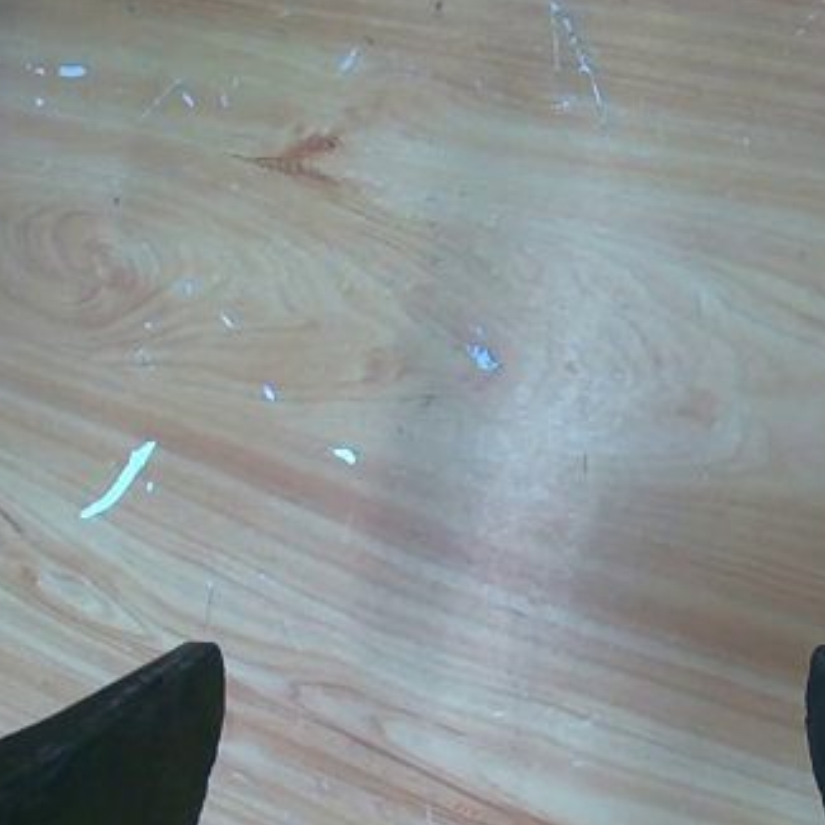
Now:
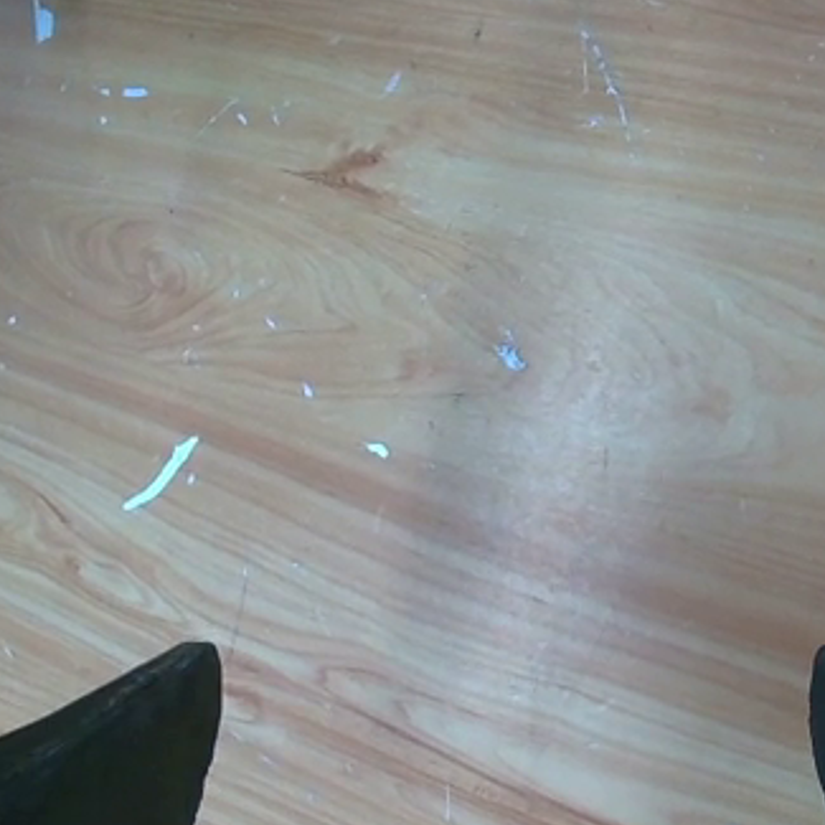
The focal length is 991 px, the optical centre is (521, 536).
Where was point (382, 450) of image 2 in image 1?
[349, 456]
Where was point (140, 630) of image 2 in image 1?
[103, 644]
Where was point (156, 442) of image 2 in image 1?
[111, 448]
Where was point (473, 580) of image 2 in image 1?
[449, 591]
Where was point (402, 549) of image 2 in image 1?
[373, 559]
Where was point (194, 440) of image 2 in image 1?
[151, 445]
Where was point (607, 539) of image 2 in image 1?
[589, 549]
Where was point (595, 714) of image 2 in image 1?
[579, 730]
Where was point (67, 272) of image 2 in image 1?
[9, 267]
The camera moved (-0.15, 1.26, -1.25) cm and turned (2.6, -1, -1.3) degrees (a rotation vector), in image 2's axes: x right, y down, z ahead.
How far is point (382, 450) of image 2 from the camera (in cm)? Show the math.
Same point in image 1: (349, 456)
Lens distortion: small
With the camera's turn undone = (349, 456) rotated by (-2.6, 1, 1.3) degrees = (369, 498)
Parallax in y = 498 - 450 = 48 px
Pixels from centre = 498 - 536 = -38 px
Depth = (focal length * move down - pixels from centre * move ahead) / parallax = (991 * 1.26 - (-38) * (-1.25)) / 48 = (1248.66 - 47.5) / 48 = 1201.16 / 48 = 25.0 cm
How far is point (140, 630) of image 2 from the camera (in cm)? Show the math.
Same point in image 1: (103, 644)
Lens distortion: small
With the camera's turn undone = (103, 644) rotated by (-2.6, 1, 1.3) degrees = (118, 679)
Parallax in y = 679 - 630 = 49 px
Pixels from centre = 679 - 536 = 143 px
Depth = (focal length * move down - pixels from centre * move ahead) / parallax = (991 * 1.26 - 143 * (-1.25)) / 49 = (1248.66 - (-178.75)) / 49 = 1427.41 / 49 = 29.1 cm
